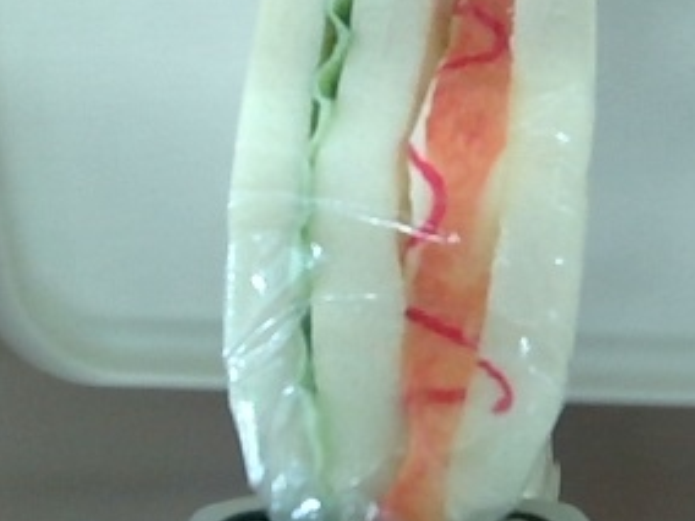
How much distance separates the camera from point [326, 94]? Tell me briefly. 12.9 centimetres, roughly.
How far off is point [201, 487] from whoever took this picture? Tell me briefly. 36.1 centimetres, roughly.
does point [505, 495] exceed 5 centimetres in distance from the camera yes
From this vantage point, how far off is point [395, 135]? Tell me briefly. 12.5 centimetres.
